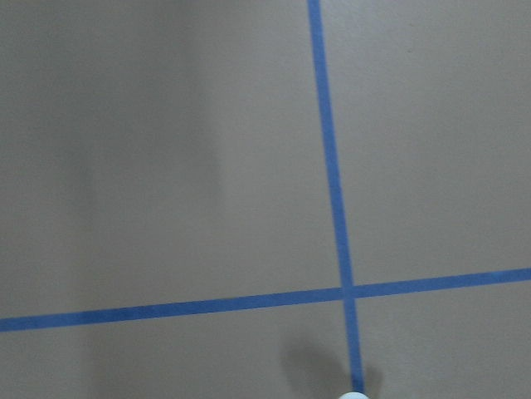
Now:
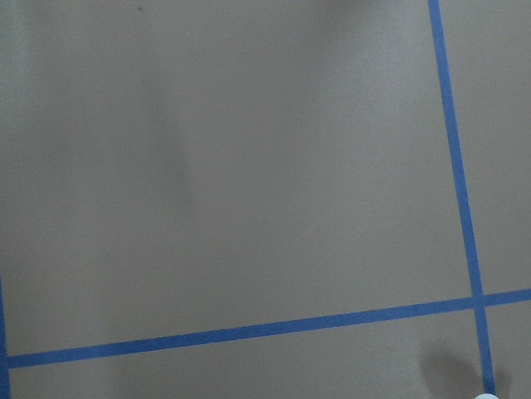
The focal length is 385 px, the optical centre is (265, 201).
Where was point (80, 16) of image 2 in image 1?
out of view
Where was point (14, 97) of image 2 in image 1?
out of view
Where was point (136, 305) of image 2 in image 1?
[42, 300]
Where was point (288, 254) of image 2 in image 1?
[204, 248]
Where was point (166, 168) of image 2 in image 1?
[75, 155]
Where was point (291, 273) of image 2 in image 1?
[207, 268]
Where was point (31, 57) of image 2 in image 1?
out of view
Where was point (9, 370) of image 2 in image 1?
out of view
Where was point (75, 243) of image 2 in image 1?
out of view
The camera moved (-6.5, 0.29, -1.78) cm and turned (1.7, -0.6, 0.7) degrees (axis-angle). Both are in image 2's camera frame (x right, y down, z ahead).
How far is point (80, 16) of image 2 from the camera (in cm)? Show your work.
Match in image 1: out of view, so can't triangulate
Depth by eye: about 33.0 cm
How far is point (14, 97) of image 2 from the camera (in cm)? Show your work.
Match in image 1: out of view, so can't triangulate
Depth by eye: about 32.3 cm
